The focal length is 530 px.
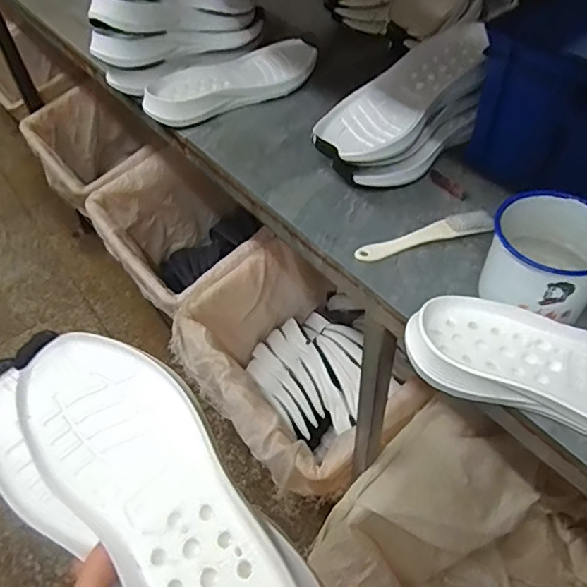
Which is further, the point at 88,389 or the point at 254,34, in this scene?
the point at 254,34

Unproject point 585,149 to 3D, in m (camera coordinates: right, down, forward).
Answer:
(0.310, -0.153, 0.567)

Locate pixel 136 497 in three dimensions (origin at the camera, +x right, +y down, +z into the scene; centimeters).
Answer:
(-10.2, 13.2, 34.7)

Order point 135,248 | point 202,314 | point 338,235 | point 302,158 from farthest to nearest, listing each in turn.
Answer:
point 135,248
point 202,314
point 302,158
point 338,235

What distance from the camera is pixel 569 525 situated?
0.91 meters

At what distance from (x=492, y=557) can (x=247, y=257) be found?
763mm

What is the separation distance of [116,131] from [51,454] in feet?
5.25

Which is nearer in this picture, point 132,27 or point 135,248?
point 132,27

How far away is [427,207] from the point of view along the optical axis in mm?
635

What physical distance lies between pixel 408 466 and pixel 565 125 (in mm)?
513

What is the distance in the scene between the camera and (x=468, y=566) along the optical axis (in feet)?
3.30

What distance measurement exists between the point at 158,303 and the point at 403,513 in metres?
0.65

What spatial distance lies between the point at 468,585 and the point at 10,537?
3.528ft

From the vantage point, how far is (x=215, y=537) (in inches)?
12.50

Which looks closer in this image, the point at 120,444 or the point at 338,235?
the point at 120,444

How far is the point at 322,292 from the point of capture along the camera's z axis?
1.37 metres

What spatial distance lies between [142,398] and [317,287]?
985mm

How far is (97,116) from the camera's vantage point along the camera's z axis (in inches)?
67.73

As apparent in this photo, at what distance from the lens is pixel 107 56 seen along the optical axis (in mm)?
792

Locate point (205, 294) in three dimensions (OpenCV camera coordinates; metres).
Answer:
(-0.184, 0.002, 1.122)

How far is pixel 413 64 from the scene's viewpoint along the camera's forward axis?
0.68 metres

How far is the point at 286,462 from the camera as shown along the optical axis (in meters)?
0.90

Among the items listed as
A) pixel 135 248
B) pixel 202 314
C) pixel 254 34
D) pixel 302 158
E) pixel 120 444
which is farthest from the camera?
pixel 135 248
